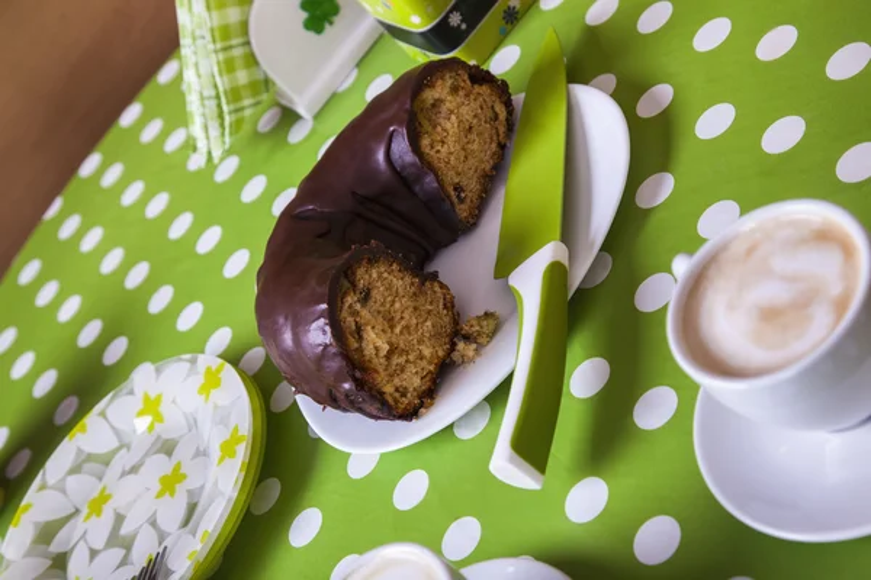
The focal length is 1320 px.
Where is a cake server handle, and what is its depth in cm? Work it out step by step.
Position in the image: (536, 367)
Endpoints: (518, 486), (550, 242)
Size in the image = √((550 - 518)² + (486 - 242)²) = 246 px
Physical size ≈ 12.5 cm
Distance = focal length × physical size / size in the image = 1320 × 12.5 / 246 = 67.1 cm
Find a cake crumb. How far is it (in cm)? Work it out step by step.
Position in the image: (473, 337)
Endpoints: (453, 363), (494, 312)
Size in the image = √((494 - 453)² + (363 - 312)²) = 65 px
Physical size ≈ 3.8 cm
Distance = focal length × physical size / size in the image = 1320 × 3.8 / 65 = 77.2 cm
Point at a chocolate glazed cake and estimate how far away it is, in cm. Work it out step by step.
Position in the image: (383, 242)
Endpoints: (317, 402), (456, 60)
Size in the image = √((456 - 317)² + (402 - 60)²) = 369 px
Physical size ≈ 22.6 cm
Distance = focal length × physical size / size in the image = 1320 × 22.6 / 369 = 80.8 cm
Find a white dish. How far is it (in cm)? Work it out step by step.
Position in the image: (497, 296)
Endpoints: (369, 450), (624, 119)
Size in the image = √((624 - 369)² + (450 - 119)²) = 418 px
Physical size ≈ 24.5 cm
Distance = focal length × physical size / size in the image = 1320 × 24.5 / 418 = 77.4 cm
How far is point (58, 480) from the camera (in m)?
0.924
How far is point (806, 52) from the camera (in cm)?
73.9
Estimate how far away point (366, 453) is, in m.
0.769
